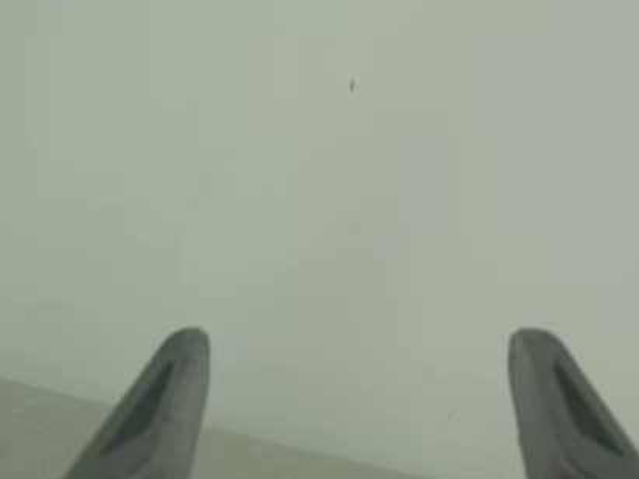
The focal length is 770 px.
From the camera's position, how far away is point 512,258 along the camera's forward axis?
2.086 feet

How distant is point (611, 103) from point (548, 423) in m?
0.583

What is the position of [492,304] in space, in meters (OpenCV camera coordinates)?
(0.145, 0.055, 0.644)

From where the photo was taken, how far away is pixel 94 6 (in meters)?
0.534

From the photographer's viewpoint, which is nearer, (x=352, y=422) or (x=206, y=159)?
(x=206, y=159)

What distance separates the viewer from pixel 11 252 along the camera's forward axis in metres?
0.567

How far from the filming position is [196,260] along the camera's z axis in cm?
59.1

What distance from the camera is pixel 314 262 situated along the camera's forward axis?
60.8 cm

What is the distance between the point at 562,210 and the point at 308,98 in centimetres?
23.2

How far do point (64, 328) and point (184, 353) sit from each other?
0.519 m

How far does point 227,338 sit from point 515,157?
0.272 m

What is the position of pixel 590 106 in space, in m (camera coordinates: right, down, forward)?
(0.216, -0.107, 0.612)

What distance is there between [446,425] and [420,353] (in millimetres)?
76

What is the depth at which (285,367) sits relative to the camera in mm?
628

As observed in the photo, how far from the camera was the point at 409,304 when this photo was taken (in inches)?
24.87

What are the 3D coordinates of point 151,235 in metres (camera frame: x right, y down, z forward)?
(-0.128, -0.002, 0.581)

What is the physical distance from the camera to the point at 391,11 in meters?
0.567

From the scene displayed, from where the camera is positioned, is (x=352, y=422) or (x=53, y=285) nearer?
(x=53, y=285)

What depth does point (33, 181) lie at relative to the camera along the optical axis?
0.557m

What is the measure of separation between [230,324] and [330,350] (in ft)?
0.282
